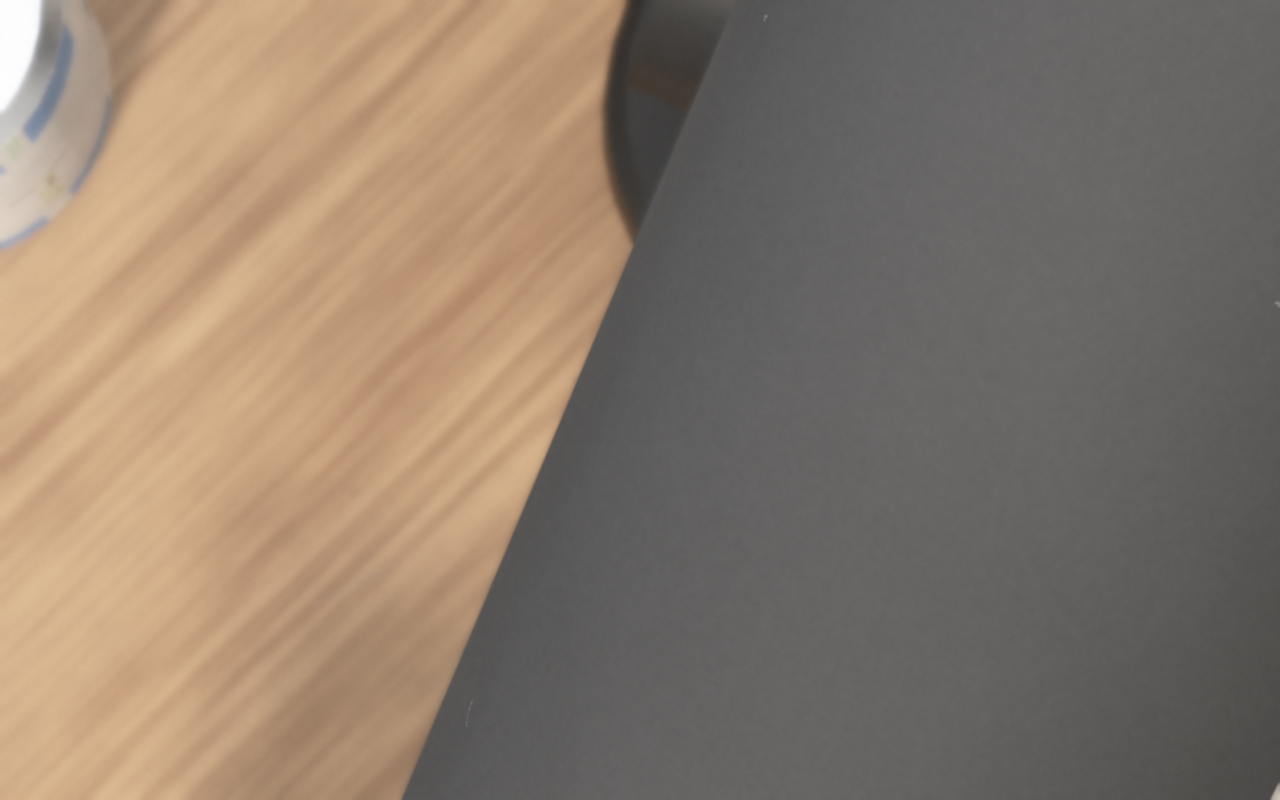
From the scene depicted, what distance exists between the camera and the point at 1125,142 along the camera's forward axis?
27.3 centimetres

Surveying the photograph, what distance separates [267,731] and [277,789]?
0.041 ft

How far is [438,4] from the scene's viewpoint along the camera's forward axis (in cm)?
84.0

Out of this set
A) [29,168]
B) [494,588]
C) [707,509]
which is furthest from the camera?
[29,168]

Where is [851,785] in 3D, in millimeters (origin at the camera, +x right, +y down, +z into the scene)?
(16, 29, 291)

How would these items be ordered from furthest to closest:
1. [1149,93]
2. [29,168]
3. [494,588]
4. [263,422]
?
[263,422] → [29,168] → [494,588] → [1149,93]

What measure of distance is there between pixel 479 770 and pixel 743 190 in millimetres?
54

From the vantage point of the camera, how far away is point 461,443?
0.833 meters

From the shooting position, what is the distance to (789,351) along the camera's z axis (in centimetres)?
28.7

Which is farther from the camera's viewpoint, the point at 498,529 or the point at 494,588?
the point at 498,529

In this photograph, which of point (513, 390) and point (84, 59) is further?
point (513, 390)

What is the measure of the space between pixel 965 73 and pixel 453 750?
0.251 feet

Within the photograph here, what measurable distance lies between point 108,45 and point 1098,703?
0.575 meters

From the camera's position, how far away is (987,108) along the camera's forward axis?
0.277 m

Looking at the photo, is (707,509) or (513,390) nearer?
(707,509)

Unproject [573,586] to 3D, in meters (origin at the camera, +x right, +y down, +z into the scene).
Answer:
(-0.005, 0.015, 0.304)

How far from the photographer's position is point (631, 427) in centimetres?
30.1

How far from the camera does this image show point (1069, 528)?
28.3 cm

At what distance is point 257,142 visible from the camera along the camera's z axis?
836 mm

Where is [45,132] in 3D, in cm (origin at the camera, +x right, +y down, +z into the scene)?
(-11.6, -5.2, 75.3)

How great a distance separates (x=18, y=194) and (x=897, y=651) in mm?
514

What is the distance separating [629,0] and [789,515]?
0.529m

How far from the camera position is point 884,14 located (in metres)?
0.282
